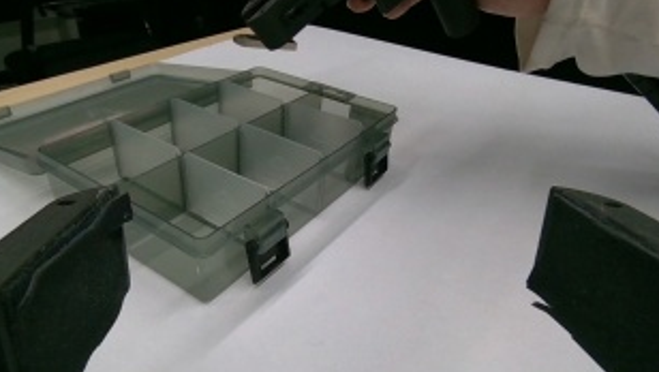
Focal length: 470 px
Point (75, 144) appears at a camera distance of 10.5 in.
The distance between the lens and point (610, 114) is 19.2 in.
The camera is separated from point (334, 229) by 10.9 in.
